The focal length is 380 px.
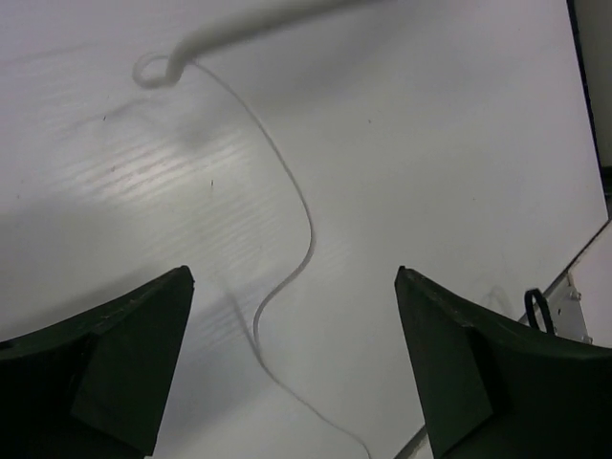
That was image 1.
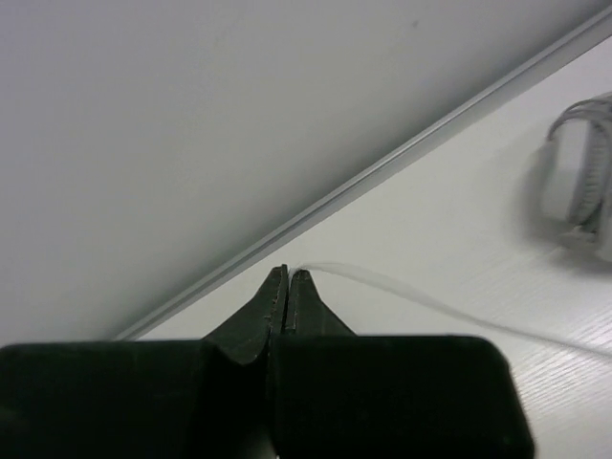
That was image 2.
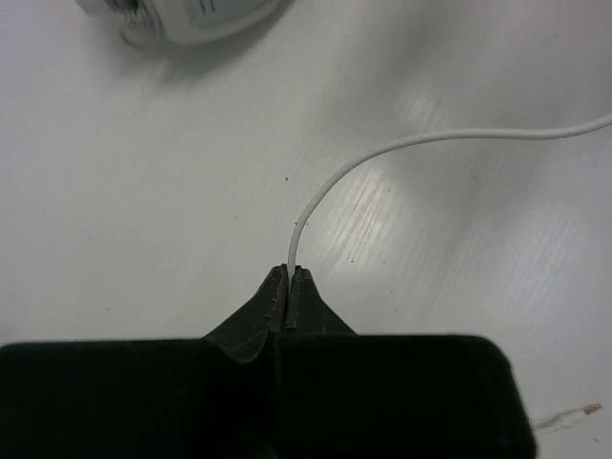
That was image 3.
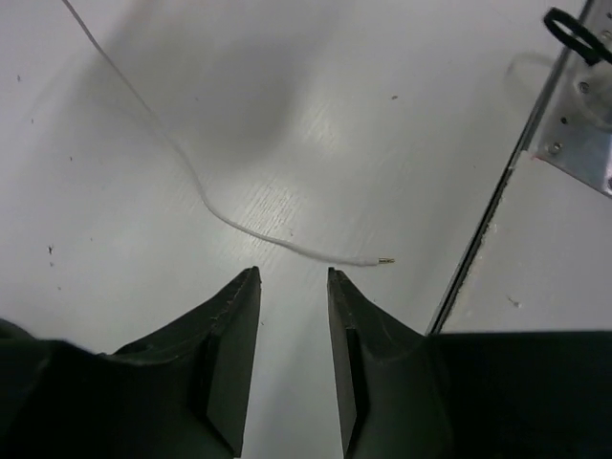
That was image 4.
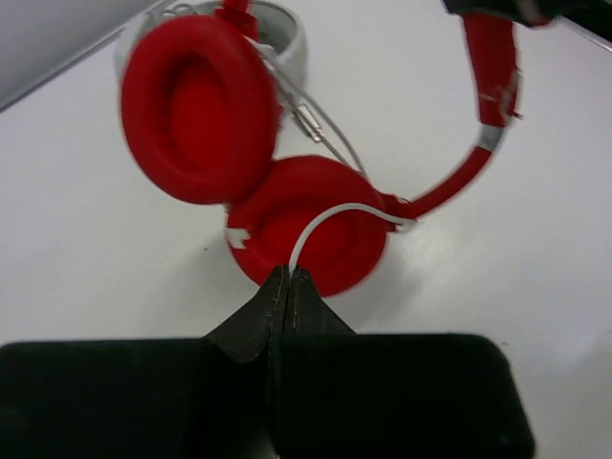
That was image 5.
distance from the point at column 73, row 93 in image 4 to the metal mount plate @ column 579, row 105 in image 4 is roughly 416 mm
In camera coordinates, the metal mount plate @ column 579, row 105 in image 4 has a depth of 319 mm.
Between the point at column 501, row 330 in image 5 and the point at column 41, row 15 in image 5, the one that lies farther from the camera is the point at column 41, row 15 in image 5.
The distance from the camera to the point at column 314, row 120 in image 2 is 467 mm.
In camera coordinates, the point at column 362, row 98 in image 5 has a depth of 436 mm.
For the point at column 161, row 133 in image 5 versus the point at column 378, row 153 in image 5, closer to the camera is the point at column 161, row 133 in image 5.
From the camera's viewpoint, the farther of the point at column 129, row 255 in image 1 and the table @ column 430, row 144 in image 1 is the table @ column 430, row 144 in image 1.
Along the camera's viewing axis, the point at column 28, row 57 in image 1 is 165 mm out.
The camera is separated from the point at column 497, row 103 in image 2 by 508 mm.
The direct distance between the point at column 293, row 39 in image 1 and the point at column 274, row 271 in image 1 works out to 144 mm.
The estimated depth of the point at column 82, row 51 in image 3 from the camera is 293 mm.
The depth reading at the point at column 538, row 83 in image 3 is 263 mm.
